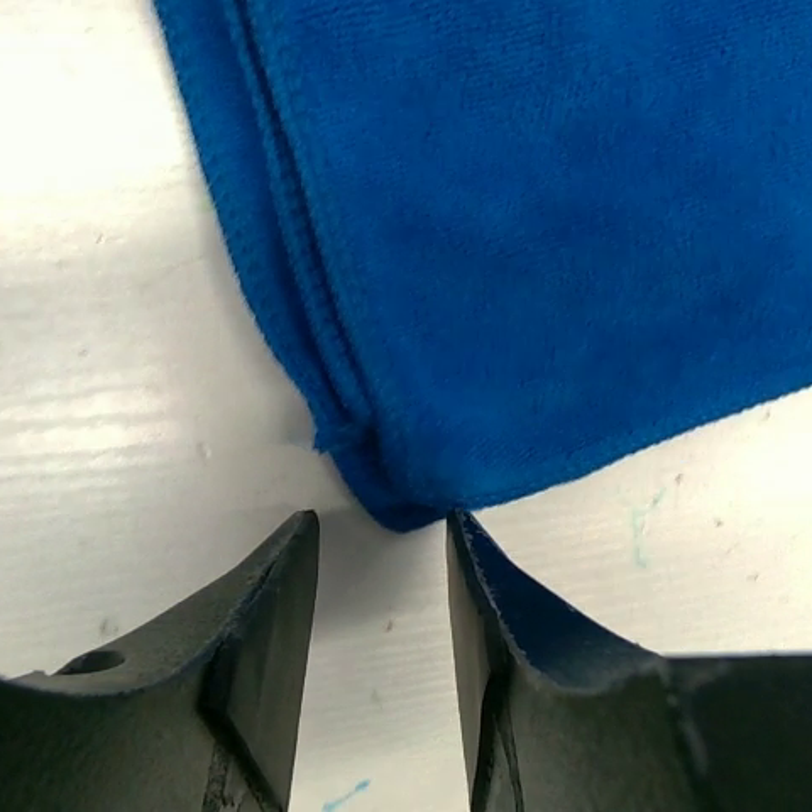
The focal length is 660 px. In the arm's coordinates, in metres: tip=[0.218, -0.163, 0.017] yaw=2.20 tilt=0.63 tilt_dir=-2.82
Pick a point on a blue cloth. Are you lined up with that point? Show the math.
Blue cloth: at (542, 235)
Spot straight below the gripper: (380, 511)
Gap right in the picture ~ 0.035 m
Gap up in the picture ~ 0.063 m
Picture right, in the arm's axes = (cos(yaw), sin(yaw)) = (cos(2.20), sin(2.20)) = (-0.589, 0.808)
Picture up, in the arm's axes = (-sin(yaw), cos(yaw)) = (-0.808, -0.589)
Move = gap right * picture right + gap up * picture up = 0.035 * (-0.589, 0.808) + 0.063 * (-0.808, -0.589) = (-0.072, -0.009) m
Target = tip + move = (0.218, -0.163) + (-0.072, -0.009) = (0.146, -0.172) m
Length of the move = sqrt((-0.072)**2 + (-0.009)**2) = 0.073 m
Lined up (within 0.02 m)? 0.073 >= 0.02, so no
